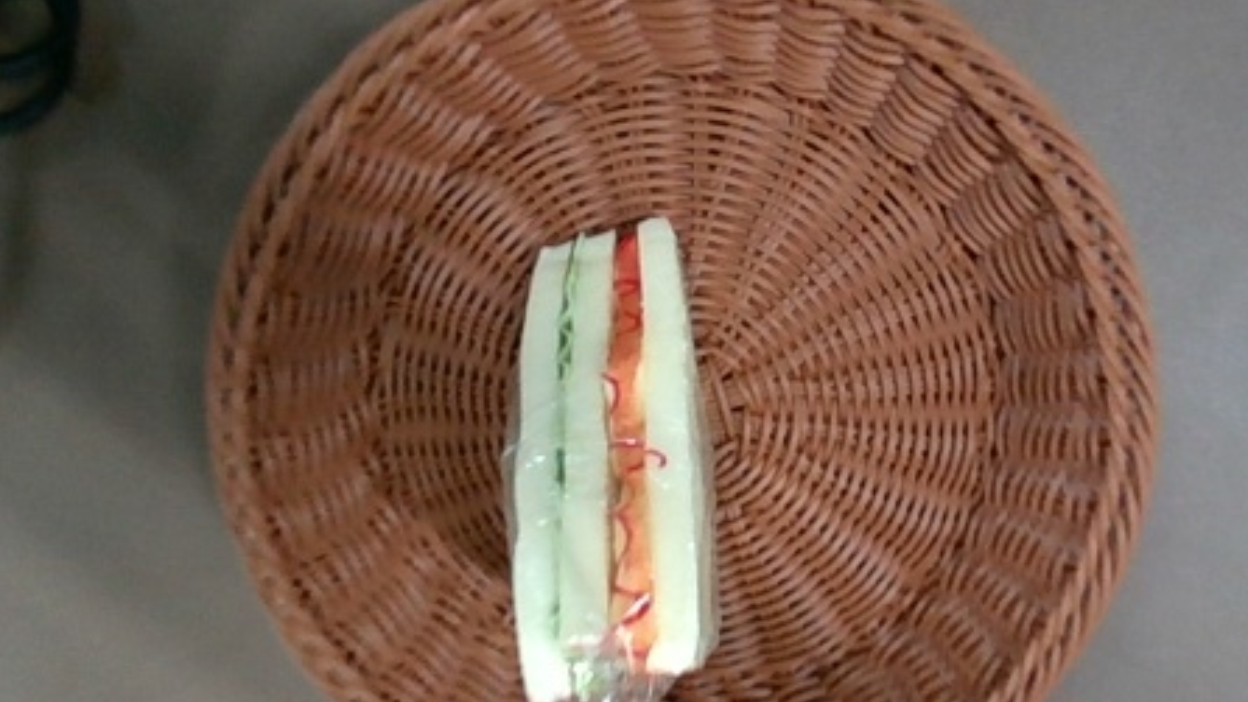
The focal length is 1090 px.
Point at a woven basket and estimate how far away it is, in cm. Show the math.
Position in the image: (924, 353)
Opposite edges: (211, 394), (1154, 394)
Size in pixels = 1154 - 211 = 943 px
Real size ≈ 28.8 cm
Distance = focal length × real size / size in pixels = 1090 × 28.8 / 943 = 33.3 cm
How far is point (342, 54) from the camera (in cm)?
36.6
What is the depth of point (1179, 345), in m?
0.379
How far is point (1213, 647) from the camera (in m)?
0.403
